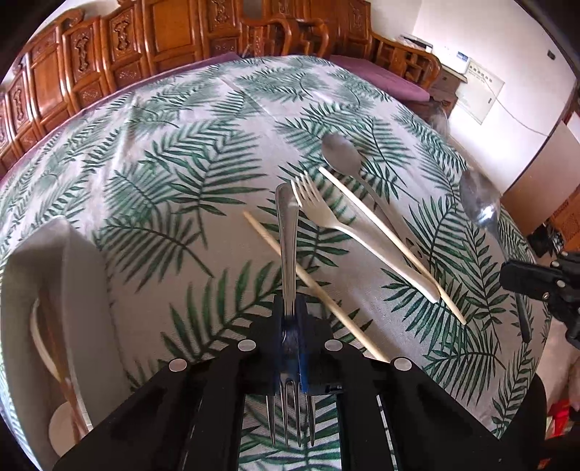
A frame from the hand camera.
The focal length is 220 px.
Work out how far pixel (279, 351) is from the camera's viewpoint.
79 mm
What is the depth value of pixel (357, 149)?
234 mm
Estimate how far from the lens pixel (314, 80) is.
345 mm
